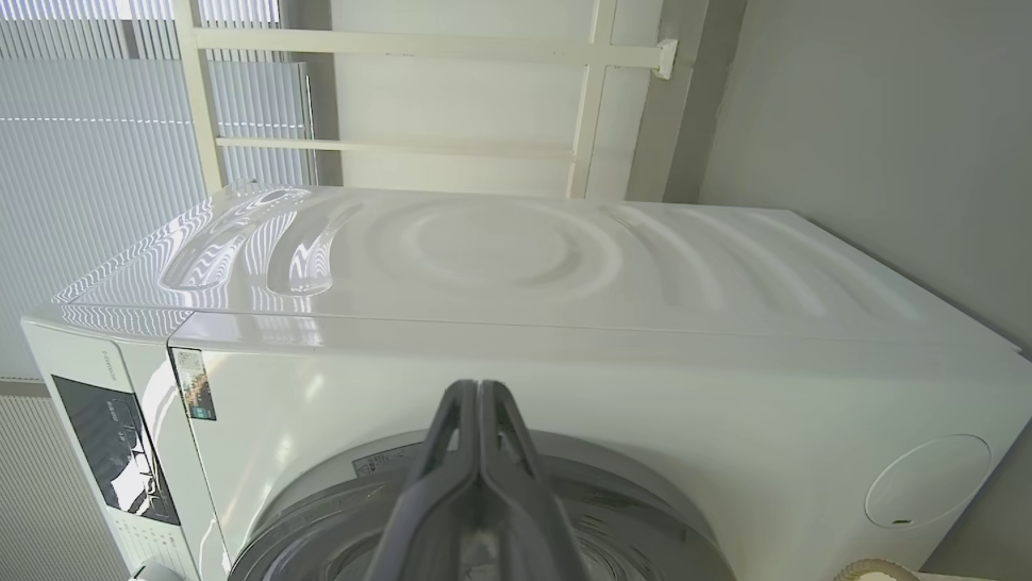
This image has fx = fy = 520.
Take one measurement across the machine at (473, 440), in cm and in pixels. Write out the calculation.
Physical span ≈ 74.9 cm
Opposite edges: (75, 440), (1013, 440)
Span in pixels = 1013 − 75 = 938 px
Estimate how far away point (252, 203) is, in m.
0.62
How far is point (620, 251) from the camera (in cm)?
53.5
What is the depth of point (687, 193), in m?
0.97
